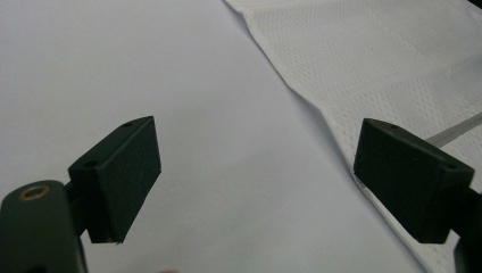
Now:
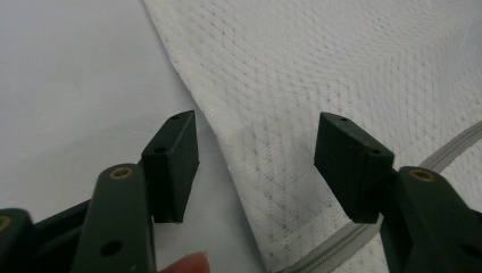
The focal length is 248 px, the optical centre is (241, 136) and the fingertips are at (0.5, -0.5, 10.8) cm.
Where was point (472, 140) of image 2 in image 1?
[469, 127]
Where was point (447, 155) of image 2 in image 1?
[452, 133]
